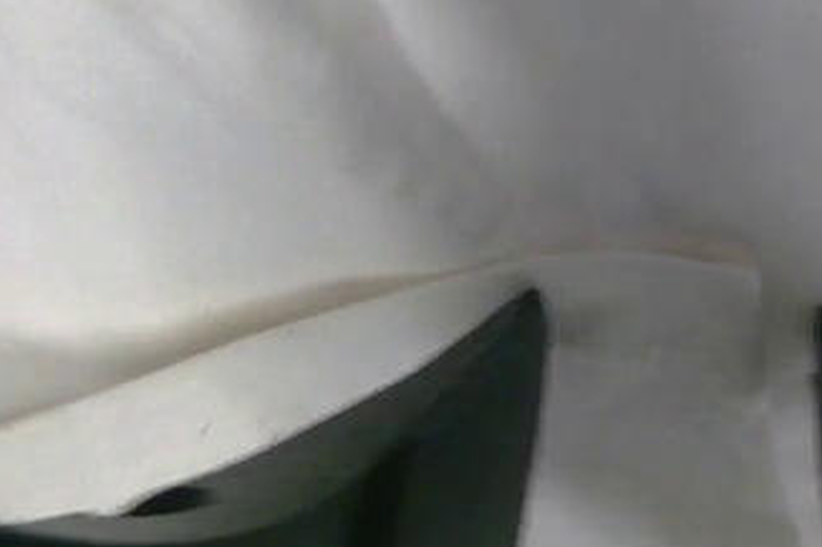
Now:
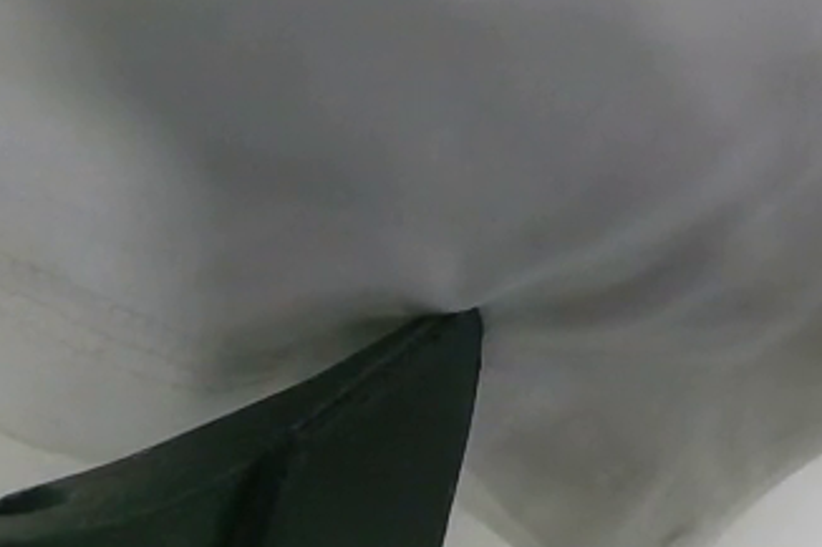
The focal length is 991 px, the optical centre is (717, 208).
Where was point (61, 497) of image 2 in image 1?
on the gripper
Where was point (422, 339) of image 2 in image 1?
on the gripper
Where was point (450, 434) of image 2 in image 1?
on the gripper
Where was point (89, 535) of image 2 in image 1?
on the gripper
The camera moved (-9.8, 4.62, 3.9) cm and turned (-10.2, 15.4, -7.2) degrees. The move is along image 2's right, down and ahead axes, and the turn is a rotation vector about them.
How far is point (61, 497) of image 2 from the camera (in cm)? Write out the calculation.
Same point in image 1: it moves with the camera, so can't triangulate
Depth by eye ≈ 7.5 cm
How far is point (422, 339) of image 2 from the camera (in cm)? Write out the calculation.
Same point in image 1: it moves with the camera, so can't triangulate
Depth by eye ≈ 12.6 cm
